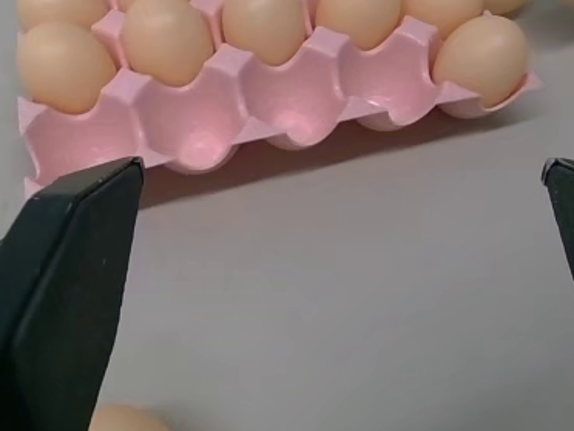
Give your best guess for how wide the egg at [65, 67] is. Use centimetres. The real-world width of the egg at [65, 67] is close to 3.9 cm.
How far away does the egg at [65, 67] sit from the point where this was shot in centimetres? The distance from the camera to the egg at [65, 67] is 25.5 cm.
